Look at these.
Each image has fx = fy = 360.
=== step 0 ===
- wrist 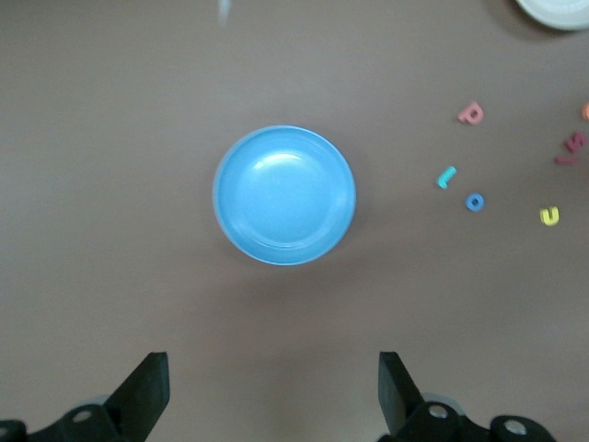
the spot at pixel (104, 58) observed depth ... 48.4 centimetres
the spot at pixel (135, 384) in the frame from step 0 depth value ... 12.1 centimetres
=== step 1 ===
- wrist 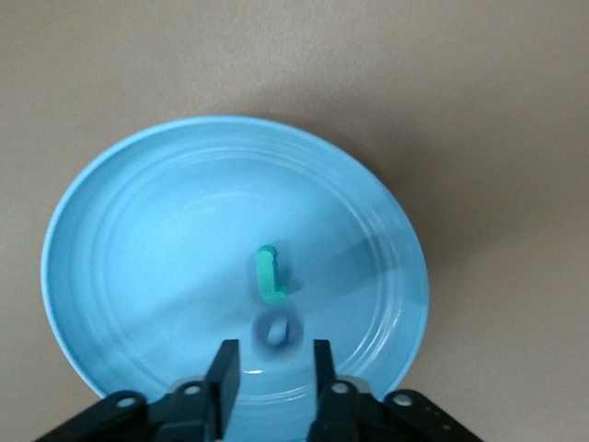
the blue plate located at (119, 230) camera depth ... 18.7 centimetres
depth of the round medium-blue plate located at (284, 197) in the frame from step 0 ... 52.0 centimetres
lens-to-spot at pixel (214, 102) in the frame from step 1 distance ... 17.7 centimetres
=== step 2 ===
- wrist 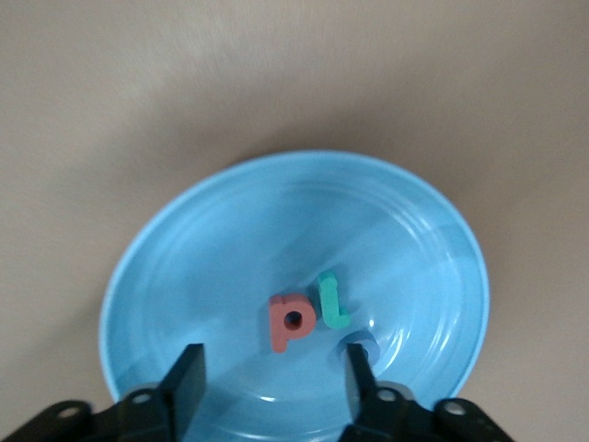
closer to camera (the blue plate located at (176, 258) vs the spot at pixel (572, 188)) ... the blue plate located at (176, 258)
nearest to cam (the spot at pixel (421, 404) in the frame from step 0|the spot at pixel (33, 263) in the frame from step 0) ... the spot at pixel (421, 404) in the frame from step 0
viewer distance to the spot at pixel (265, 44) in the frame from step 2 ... 15.9 centimetres
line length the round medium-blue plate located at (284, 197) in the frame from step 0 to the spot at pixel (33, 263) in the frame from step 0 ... 39.5 centimetres
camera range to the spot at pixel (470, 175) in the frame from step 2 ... 19.4 centimetres
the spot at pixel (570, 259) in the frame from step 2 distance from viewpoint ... 22.3 centimetres
